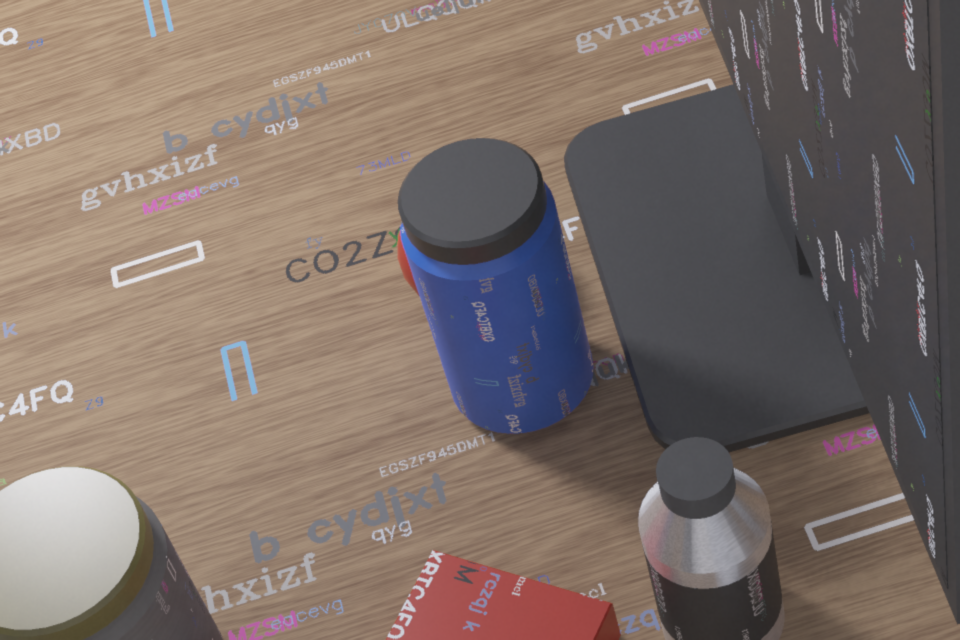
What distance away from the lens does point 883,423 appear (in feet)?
2.689

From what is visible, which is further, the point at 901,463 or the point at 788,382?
the point at 788,382

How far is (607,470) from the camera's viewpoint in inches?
38.20

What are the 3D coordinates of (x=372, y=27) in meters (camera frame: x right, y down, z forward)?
(-0.060, -0.165, 1.191)

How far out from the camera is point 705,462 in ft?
2.709

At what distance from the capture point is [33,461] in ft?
3.405

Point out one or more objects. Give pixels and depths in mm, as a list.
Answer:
- jar [496, 284]: 904 mm

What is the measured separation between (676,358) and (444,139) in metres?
0.208

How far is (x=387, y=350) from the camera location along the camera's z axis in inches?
40.95

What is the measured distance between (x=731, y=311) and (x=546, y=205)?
0.137 meters

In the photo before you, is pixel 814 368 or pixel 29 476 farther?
pixel 814 368

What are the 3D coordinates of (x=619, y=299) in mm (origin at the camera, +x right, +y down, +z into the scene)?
(67, -10, 1020)

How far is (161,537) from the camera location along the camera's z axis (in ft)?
2.850

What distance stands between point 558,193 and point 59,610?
372 mm

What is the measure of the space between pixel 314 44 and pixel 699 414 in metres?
0.356

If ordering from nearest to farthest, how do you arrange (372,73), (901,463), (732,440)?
(901,463) → (732,440) → (372,73)

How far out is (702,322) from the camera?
39.43 inches

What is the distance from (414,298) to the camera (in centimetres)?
105.8
